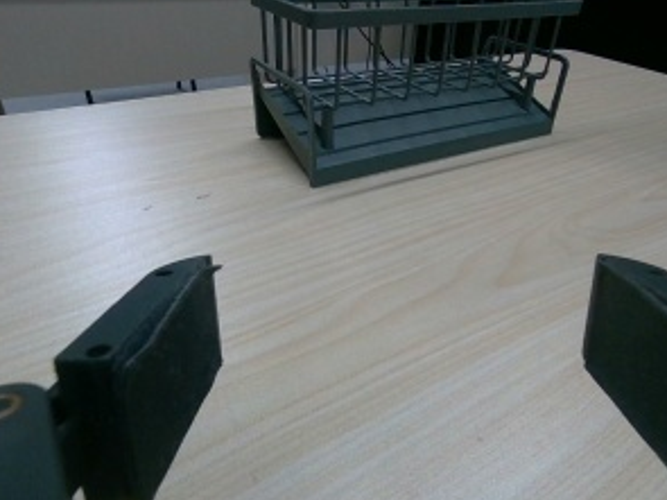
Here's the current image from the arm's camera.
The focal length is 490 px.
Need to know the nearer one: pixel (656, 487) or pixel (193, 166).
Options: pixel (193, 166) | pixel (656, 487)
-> pixel (656, 487)
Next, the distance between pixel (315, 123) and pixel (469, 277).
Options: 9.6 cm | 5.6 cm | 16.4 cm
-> 16.4 cm
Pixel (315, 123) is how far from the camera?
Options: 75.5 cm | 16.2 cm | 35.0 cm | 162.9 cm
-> 35.0 cm
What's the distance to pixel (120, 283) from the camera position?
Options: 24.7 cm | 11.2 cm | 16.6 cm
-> 24.7 cm
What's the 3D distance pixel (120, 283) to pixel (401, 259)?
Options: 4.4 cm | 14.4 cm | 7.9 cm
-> 14.4 cm
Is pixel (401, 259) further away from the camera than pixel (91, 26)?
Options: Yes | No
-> No
